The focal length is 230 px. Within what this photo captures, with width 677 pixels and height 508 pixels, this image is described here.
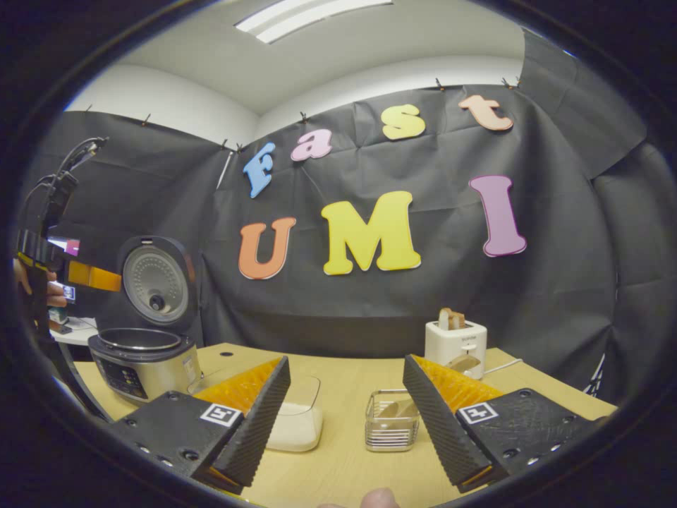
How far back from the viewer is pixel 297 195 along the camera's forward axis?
3.429 ft

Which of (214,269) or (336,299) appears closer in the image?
(336,299)

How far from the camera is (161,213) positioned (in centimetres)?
96.8

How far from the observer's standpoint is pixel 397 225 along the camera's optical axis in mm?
773

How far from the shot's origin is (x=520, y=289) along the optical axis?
0.553 m

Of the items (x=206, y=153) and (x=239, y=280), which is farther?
(x=206, y=153)

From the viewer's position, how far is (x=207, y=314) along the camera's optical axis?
1067 mm

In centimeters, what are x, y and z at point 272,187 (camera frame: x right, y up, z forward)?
(-34.1, 40.1, 113.5)

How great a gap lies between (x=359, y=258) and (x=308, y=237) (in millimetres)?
253

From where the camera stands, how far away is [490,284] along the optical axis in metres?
0.601

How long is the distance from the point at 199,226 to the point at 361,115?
1120mm

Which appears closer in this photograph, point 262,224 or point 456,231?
point 456,231

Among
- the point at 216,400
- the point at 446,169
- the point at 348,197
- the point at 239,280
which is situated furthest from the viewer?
the point at 239,280

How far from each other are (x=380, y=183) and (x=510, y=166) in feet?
1.704

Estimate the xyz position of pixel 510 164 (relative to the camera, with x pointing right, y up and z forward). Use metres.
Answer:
(0.616, 0.390, 0.613)

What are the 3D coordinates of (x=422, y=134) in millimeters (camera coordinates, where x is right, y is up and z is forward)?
(352, 595, 832)

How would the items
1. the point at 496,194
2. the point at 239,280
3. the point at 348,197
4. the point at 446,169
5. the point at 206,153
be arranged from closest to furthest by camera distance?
the point at 496,194, the point at 446,169, the point at 348,197, the point at 239,280, the point at 206,153

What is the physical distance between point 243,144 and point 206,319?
4.814 feet

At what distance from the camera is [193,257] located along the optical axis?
1.092 metres

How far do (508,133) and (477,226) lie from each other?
0.530 meters

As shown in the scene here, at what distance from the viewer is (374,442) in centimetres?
20.7

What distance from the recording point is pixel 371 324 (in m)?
0.739

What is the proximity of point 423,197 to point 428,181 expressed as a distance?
3.02 inches
